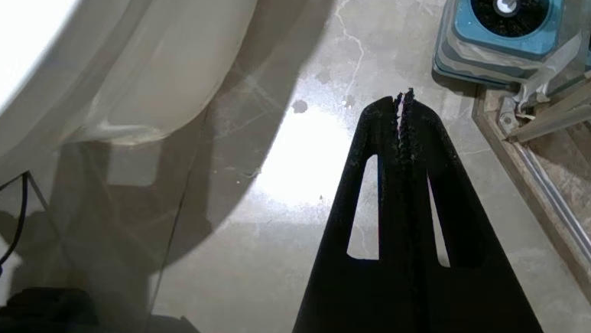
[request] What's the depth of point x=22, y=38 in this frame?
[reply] That's 9.8 in.
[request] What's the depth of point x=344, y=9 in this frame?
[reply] That's 24.2 in.
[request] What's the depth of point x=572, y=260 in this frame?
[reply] That's 21.6 in.
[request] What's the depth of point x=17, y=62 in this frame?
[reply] That's 9.7 in.
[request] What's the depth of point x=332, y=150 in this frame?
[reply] That's 23.9 in.
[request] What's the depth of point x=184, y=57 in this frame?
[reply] That's 20.8 in.
